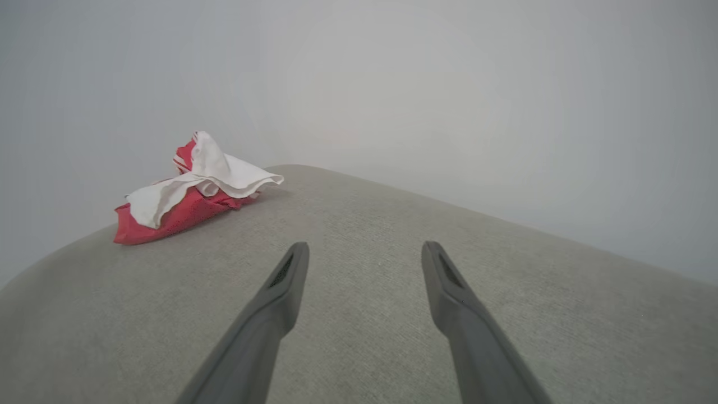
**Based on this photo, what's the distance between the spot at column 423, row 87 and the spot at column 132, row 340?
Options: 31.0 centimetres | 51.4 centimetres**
51.4 centimetres

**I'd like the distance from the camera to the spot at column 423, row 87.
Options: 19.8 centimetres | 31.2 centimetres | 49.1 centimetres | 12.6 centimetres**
49.1 centimetres

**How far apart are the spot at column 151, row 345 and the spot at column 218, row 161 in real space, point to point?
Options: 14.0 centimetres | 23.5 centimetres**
23.5 centimetres

